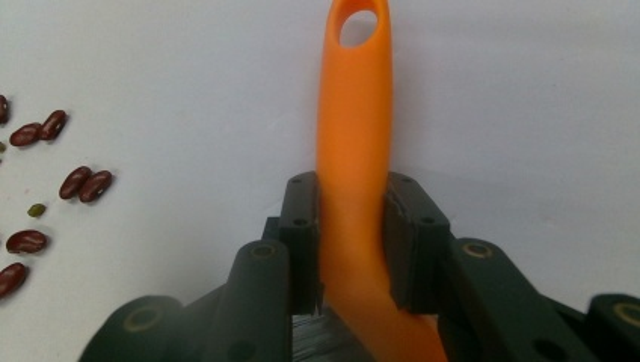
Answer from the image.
camera range to the brush handle @ [355, 113] (cm): 8.6
camera range to the point at [103, 136] (cm): 14.1
camera range to the point at [612, 153] (cm): 10.3
camera range to the point at [124, 151] (cm): 13.6
camera range to the point at [568, 288] (cm): 9.2
camera range to the point at [415, 125] (cm): 11.8
